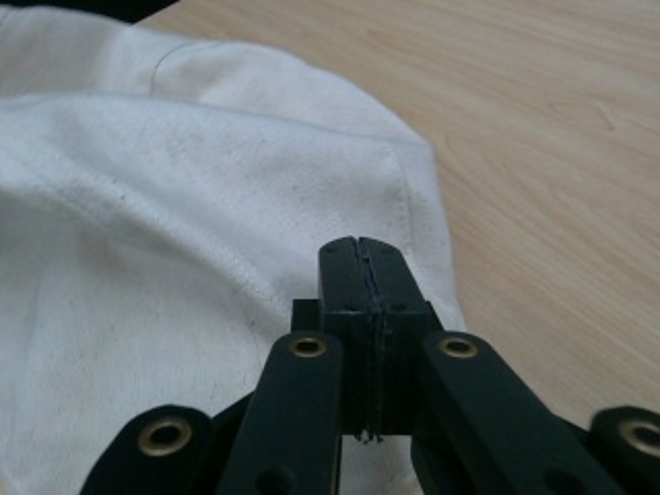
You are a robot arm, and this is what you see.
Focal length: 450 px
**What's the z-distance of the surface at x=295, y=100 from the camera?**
23.0 cm

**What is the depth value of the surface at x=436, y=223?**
17.5 cm

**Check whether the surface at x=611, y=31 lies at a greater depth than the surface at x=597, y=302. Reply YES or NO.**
YES

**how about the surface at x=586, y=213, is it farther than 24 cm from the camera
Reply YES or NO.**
NO

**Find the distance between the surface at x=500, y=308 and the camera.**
15.9 cm

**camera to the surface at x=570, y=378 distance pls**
14.2 cm

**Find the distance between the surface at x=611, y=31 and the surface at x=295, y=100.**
18.2 cm

